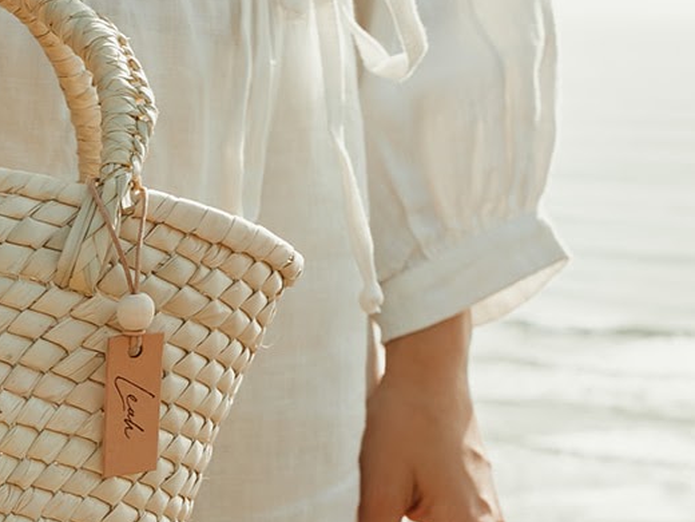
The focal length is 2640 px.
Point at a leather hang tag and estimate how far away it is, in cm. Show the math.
Location: (132, 404)
Edges: (127, 475), (139, 332)
Span in pixels = sqrt((139 - 127)**2 + (475 - 332)**2) = 144 px
Actual span ~ 5.1 cm
Distance = focal length * actual span / span in pixels = 2640 * 5.1 / 144 = 93.5 cm
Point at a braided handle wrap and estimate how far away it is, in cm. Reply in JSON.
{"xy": [59, 35], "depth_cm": 97.5}
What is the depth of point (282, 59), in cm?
114.7
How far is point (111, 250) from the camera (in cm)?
91.5
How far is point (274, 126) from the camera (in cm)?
115.3
